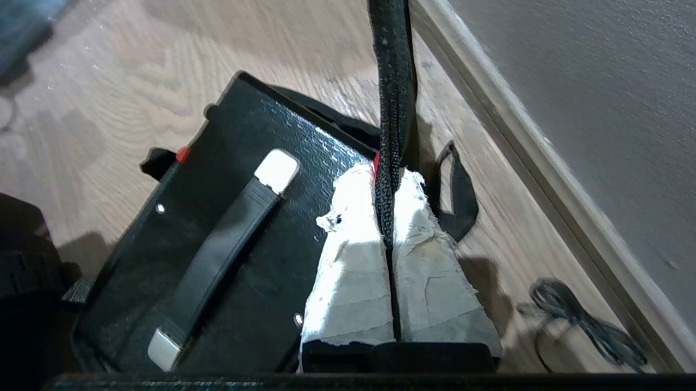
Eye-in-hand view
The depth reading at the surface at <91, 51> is 55.3 cm.
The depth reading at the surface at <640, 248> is 24.5 cm.
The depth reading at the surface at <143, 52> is 53.3 cm.
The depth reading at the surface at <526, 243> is 37.8 cm.
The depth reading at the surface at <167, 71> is 51.9 cm.
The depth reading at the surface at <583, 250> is 31.2 cm.
